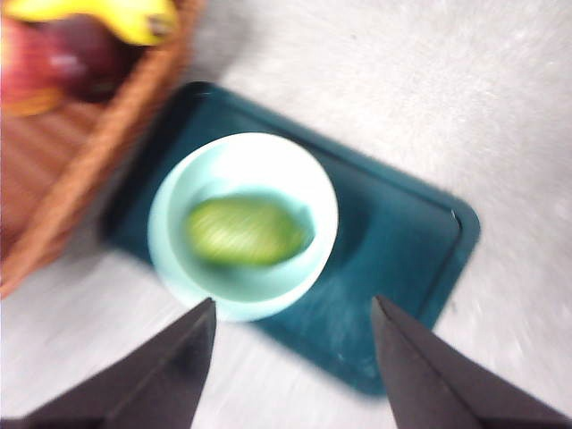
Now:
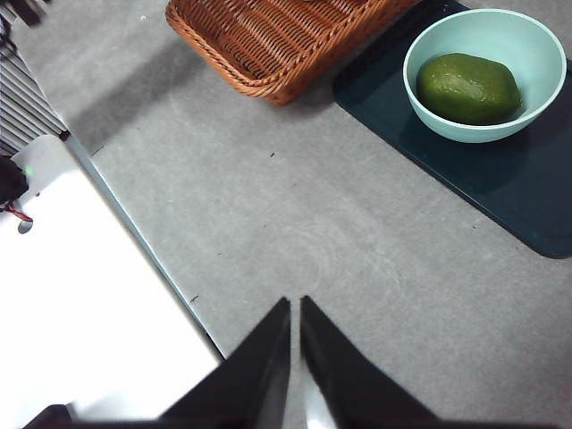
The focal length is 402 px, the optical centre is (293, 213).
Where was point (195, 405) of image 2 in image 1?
on the gripper
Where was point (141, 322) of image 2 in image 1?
out of view
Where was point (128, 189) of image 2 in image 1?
out of view
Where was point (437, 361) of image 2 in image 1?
out of view
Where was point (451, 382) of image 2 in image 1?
out of view
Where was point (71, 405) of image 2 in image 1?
out of view
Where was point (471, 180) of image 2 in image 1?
[281, 325]
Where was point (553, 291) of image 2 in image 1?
out of view
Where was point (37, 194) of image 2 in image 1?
out of view
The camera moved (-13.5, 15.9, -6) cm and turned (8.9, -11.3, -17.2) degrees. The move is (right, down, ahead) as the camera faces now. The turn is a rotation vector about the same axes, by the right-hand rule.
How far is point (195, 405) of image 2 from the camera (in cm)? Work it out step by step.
Same point in image 1: it moves with the camera, so can't triangulate
Depth ≈ 7.0 cm
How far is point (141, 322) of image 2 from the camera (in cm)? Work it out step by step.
Same point in image 1: out of view, so can't triangulate
Depth ≈ 36.5 cm
